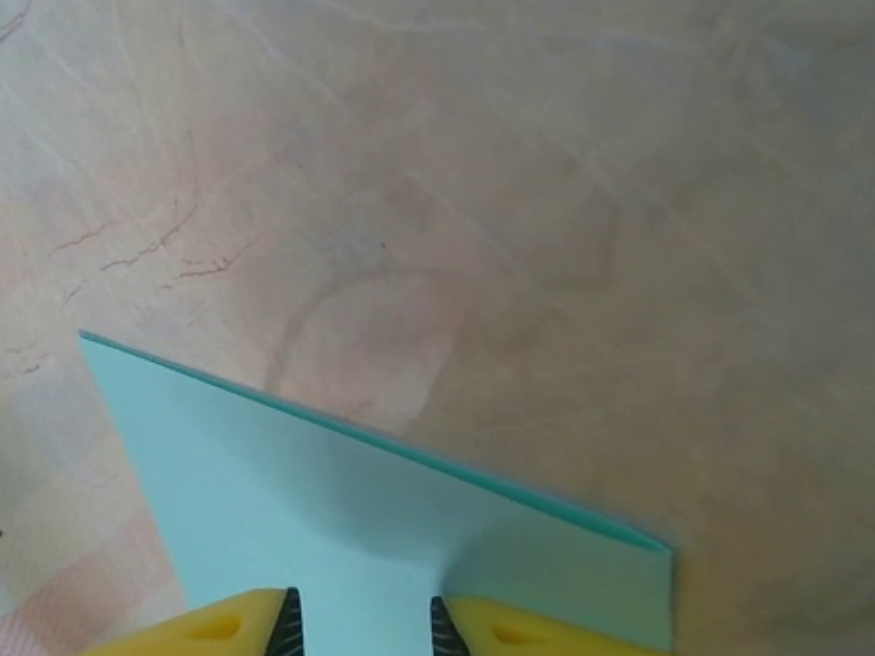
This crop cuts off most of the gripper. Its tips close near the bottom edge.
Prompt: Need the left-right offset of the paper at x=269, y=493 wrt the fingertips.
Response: left: 0.6 inches

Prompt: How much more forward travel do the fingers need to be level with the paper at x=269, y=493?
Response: 0.7 inches

